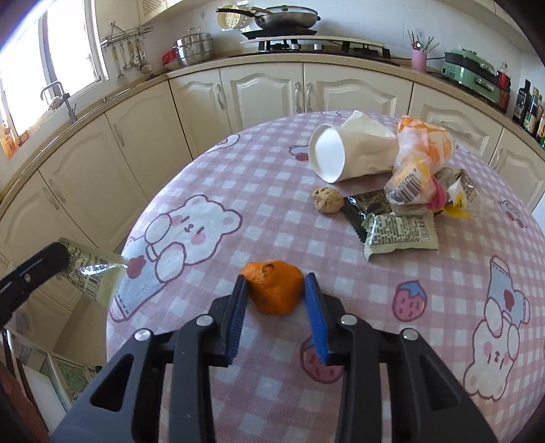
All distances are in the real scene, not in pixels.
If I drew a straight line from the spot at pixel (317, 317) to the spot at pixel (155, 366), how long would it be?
71 millimeters
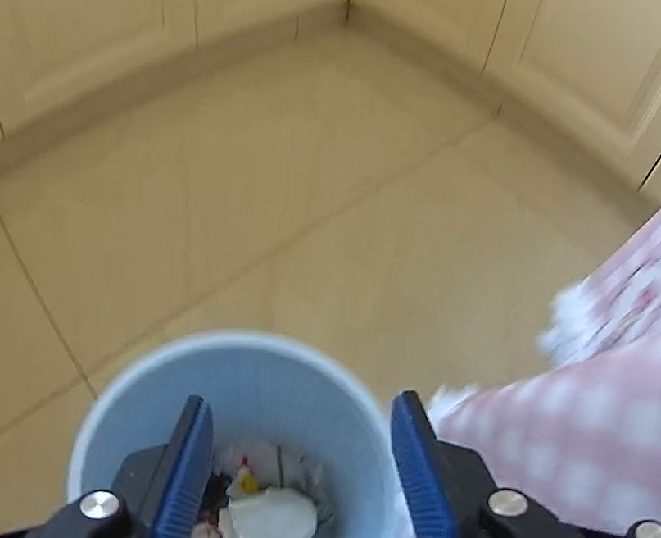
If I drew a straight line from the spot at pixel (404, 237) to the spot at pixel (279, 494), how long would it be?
463 millimeters
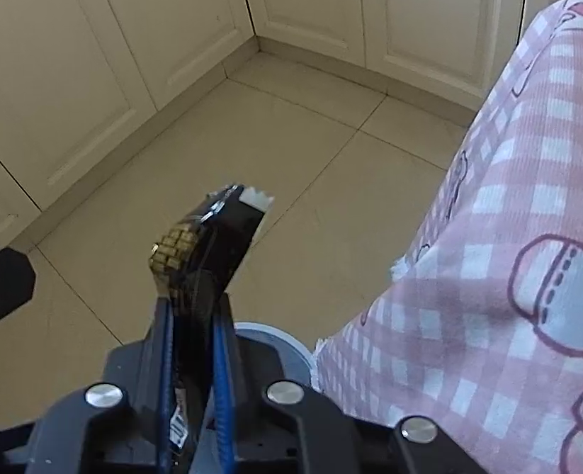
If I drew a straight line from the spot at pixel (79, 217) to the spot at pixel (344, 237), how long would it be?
689 millimeters
